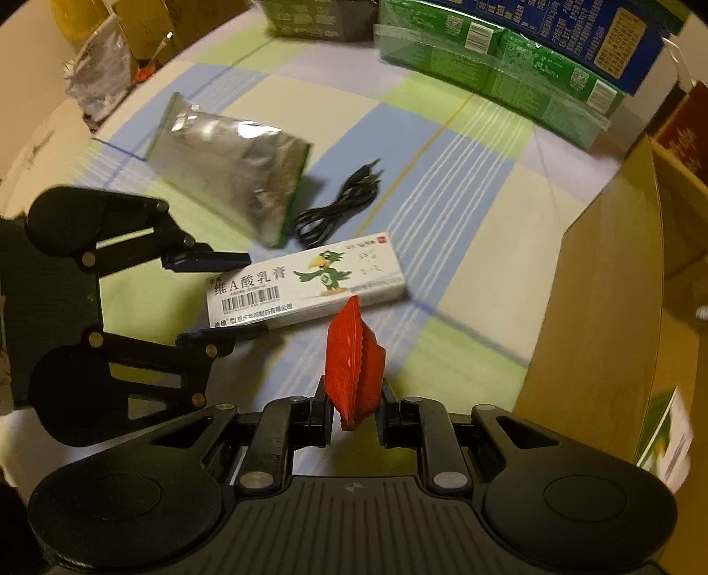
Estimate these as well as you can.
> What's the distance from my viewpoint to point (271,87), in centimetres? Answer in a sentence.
In this image, the depth of point (271,87) is roughly 30.1 cm.
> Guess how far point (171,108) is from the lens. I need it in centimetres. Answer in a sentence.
From the lens, point (171,108) is about 22.2 cm away.
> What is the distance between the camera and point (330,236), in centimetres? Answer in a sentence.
The range from the camera to point (330,236) is 23.9 cm.
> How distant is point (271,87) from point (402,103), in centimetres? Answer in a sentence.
Measured in 3D, the distance from point (402,103) to point (271,87) is 14.5 cm.
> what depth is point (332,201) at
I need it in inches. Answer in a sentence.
Point (332,201) is at a depth of 9.8 in.
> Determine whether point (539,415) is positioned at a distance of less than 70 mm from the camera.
No.
